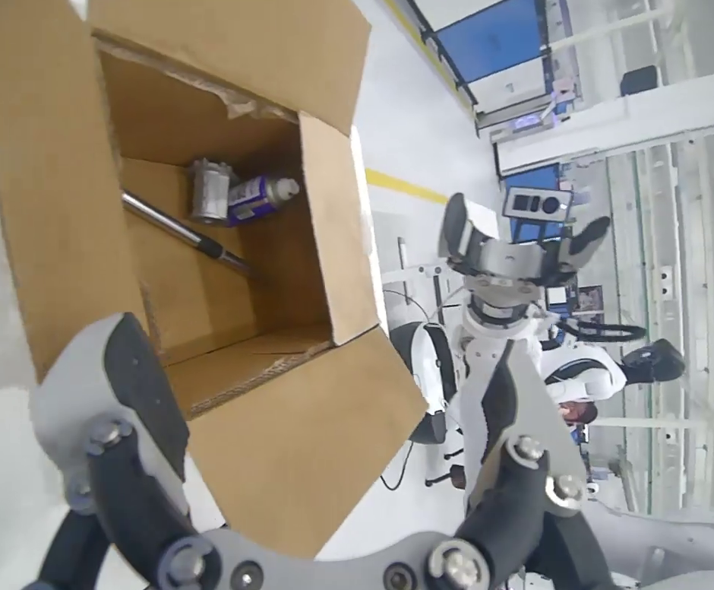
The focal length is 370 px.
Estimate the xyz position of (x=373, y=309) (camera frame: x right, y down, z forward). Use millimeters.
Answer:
(21, 19, 459)

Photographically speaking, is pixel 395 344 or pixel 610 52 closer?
pixel 395 344

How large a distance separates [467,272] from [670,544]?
0.46m

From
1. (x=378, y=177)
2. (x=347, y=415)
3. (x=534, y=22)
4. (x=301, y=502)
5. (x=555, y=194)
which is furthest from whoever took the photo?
(x=534, y=22)

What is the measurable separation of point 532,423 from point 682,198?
7177mm

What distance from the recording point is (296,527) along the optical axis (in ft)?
0.74

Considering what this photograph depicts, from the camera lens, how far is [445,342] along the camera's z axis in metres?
2.27

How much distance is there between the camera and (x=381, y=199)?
2.54m

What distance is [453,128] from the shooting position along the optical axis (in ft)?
14.09

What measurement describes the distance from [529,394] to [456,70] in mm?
5050

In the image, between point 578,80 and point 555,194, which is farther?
point 578,80

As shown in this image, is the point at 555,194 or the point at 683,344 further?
the point at 683,344

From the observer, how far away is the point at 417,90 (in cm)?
338.5

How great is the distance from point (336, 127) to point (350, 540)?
78.25 inches

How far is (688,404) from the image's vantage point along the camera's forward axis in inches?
211.90

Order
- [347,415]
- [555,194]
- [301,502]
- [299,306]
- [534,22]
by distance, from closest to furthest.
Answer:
[301,502] → [347,415] → [555,194] → [299,306] → [534,22]

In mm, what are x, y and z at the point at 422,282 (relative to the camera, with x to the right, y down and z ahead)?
(529, -96, 3022)

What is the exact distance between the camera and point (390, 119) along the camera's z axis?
2.82m

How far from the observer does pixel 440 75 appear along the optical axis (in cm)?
407.0

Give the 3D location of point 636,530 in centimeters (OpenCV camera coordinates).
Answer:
(38.3, 32.0, 47.7)

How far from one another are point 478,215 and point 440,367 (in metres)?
0.87

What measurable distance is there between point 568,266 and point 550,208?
99 millimetres

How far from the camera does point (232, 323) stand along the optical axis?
17.60 inches
